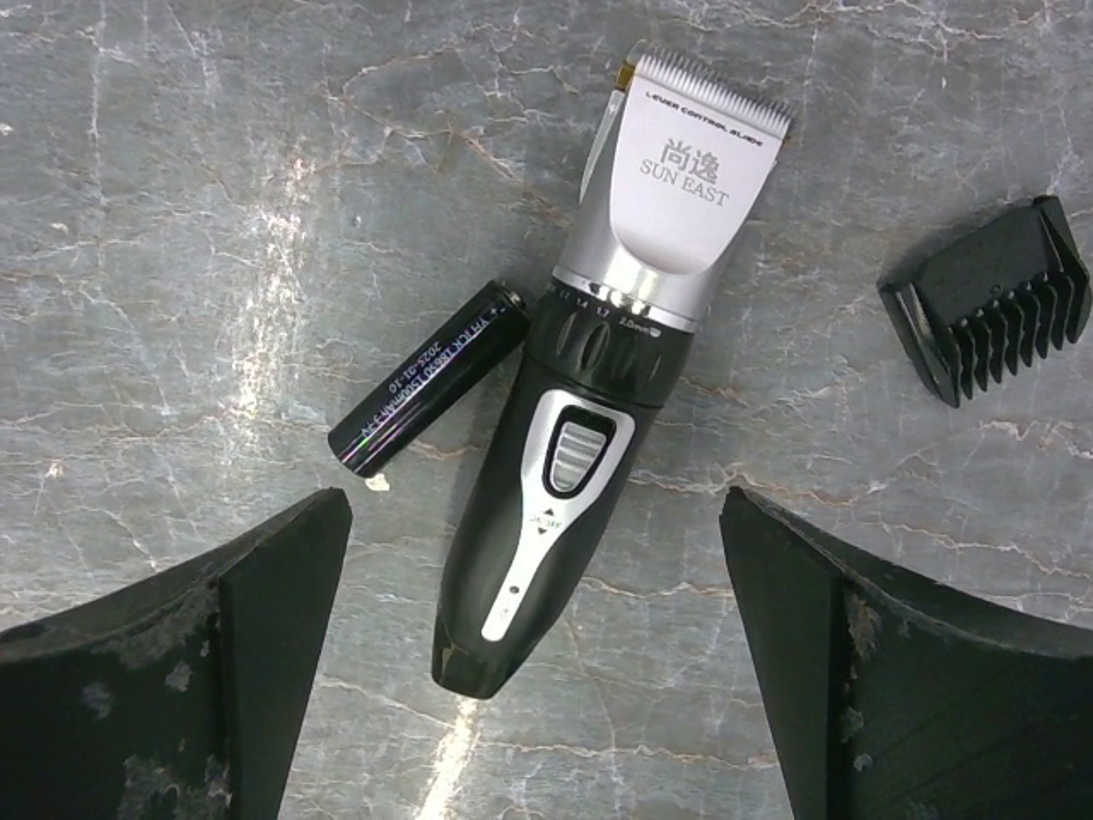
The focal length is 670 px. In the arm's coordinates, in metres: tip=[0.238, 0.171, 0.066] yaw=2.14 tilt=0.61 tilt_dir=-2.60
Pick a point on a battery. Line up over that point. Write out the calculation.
Battery: pixel (429, 405)
Going straight down, the gripper lands at: (534, 479)
Error right in the image ≈ -0.028 m
Error up in the image ≈ 0.013 m
Image right, in the arm's axes = (cos(yaw), sin(yaw)) = (cos(2.14), sin(2.14)) = (-0.539, 0.842)
Image up, in the arm's axes = (-sin(yaw), cos(yaw)) = (-0.842, -0.539)
Move = error right · image right + error up · image up = -0.028 · (-0.539, 0.842) + 0.013 · (-0.842, -0.539) = (0.004, -0.031) m
Target = tip + move = (0.238, 0.171) + (0.004, -0.031) = (0.242, 0.140) m
Length of the move = √(0.004² + (-0.031)²) = 0.031 m
Already lined up (within 0.02 m)? 0.031 ≥ 0.02, so no
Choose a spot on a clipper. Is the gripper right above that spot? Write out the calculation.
Clipper: pixel (598, 378)
Going straight down, the gripper lands at: (534, 479)
Error right in the image ≈ 0.015 m
Error up in the image ≈ 0.026 m
Image right, in the arm's axes = (cos(yaw), sin(yaw)) = (cos(2.14), sin(2.14)) = (-0.539, 0.842)
Image up, in the arm's axes = (-sin(yaw), cos(yaw)) = (-0.842, -0.539)
Move = error right · image right + error up · image up = 0.015 · (-0.539, 0.842) + 0.026 · (-0.842, -0.539) = (-0.030, -0.001) m
Target = tip + move = (0.238, 0.171) + (-0.030, -0.001) = (0.208, 0.170) m
Length of the move = √((-0.030)² + (-0.001)²) = 0.030 m
Lined up (within 0.02 m)? 0.030 ≥ 0.02, so no
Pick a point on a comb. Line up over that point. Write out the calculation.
Comb: pixel (991, 296)
Going straight down, the gripper lands at: (534, 479)
Error right in the image ≈ 0.128 m
Error up in the image ≈ 0.041 m
Image right, in the arm's axes = (cos(yaw), sin(yaw)) = (cos(2.14), sin(2.14)) = (-0.539, 0.842)
Image up, in the arm's axes = (-sin(yaw), cos(yaw)) = (-0.842, -0.539)
Move = error right · image right + error up · image up = 0.128 · (-0.539, 0.842) + 0.041 · (-0.842, -0.539) = (-0.104, 0.086) m
Target = tip + move = (0.238, 0.171) + (-0.104, 0.086) = (0.134, 0.257) m
Length of the move = √((-0.104)² + 0.086²) = 0.135 m
Already lined up (within 0.02 m)? 0.135 ≥ 0.02, so no
